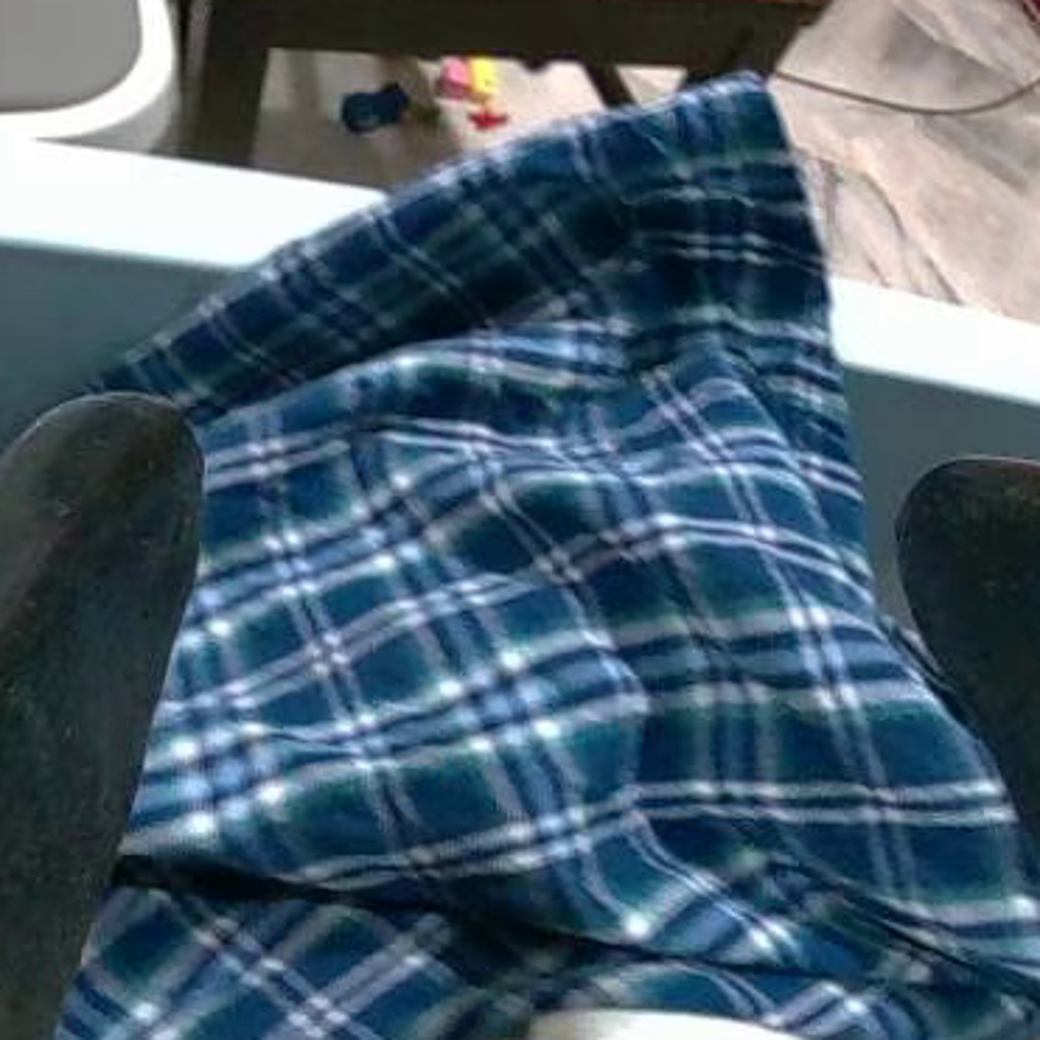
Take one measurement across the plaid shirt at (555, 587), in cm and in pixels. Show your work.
Real span ~ 13.5 cm
Endpoints: (535, 139), (575, 1004)
Apparent span = sqrt((575 - 535)**2 + (1004 - 139)**2) = 866 px
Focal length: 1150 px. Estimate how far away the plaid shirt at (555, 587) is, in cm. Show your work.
Depth = focal length * real span / apparent span = 1150 * 13.5 / 866 = 17.9 cm
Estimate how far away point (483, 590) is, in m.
0.18
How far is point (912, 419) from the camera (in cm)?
26.7
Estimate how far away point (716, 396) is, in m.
0.20
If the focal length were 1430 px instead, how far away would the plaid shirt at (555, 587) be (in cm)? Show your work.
Depth = focal length * real span / apparent span = 1430 * 13.5 / 866 = 22.3 cm
